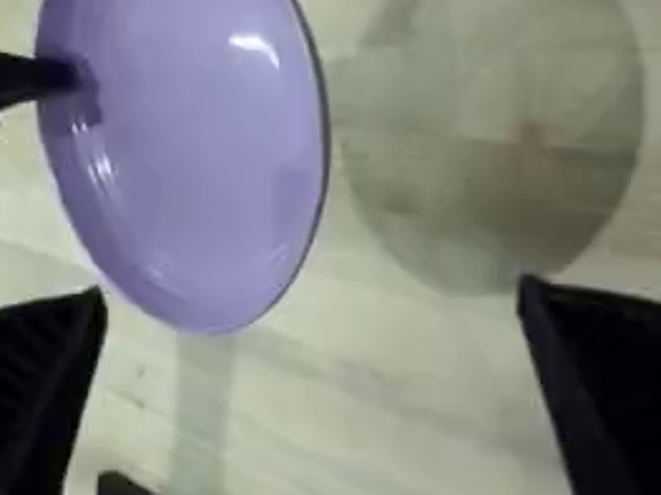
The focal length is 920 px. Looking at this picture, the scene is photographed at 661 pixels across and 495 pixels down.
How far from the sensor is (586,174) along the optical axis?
17.21 inches

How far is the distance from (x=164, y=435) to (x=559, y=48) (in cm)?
40.7

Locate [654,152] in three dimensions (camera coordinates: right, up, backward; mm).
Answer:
(144, 43, -414)

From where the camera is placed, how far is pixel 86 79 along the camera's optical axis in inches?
15.94

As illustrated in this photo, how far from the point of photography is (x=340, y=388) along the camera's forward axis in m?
0.555

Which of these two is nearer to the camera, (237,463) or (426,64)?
(426,64)

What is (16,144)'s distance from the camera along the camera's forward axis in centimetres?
83.0

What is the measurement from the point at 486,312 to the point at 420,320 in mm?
43

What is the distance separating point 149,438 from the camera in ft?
2.279

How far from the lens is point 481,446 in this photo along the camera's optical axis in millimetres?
485

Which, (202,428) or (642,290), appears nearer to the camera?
(642,290)

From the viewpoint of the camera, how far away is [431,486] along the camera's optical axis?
0.510 metres

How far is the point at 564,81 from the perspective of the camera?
1.455 feet

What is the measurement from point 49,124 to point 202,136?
8.8cm

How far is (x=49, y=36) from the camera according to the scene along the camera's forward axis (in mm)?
400

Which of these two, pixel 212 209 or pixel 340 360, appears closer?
pixel 212 209

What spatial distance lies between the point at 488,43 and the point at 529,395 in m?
0.180

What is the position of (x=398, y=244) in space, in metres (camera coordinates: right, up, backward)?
(0.038, 0.002, -0.519)

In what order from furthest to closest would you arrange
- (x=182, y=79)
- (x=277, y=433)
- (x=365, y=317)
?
1. (x=277, y=433)
2. (x=365, y=317)
3. (x=182, y=79)

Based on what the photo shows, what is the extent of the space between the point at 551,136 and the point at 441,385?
5.79 inches

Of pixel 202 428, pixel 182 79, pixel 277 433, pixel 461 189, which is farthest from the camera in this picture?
pixel 202 428

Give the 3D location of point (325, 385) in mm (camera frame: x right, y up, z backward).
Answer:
(-3, -84, -564)

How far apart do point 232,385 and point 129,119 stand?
0.892ft
